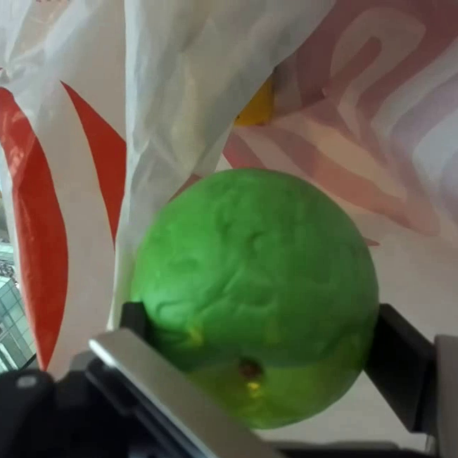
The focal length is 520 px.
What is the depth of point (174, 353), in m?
0.136
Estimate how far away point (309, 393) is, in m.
0.135
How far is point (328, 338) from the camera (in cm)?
13.0
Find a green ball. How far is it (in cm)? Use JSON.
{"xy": [255, 281], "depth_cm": 12.8}
